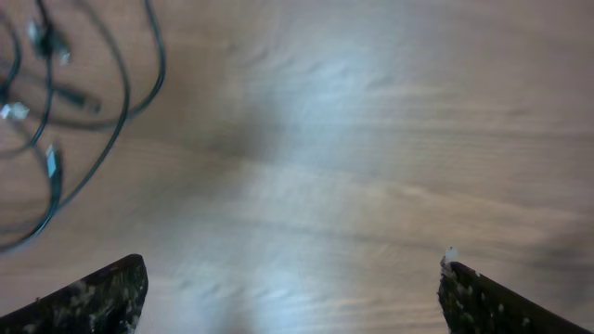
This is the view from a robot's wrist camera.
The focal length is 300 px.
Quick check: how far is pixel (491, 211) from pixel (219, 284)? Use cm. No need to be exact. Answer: 37
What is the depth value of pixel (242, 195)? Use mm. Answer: 354
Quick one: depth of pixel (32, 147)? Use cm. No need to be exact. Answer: 31
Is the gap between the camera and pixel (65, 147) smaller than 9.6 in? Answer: no
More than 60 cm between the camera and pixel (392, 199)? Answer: no
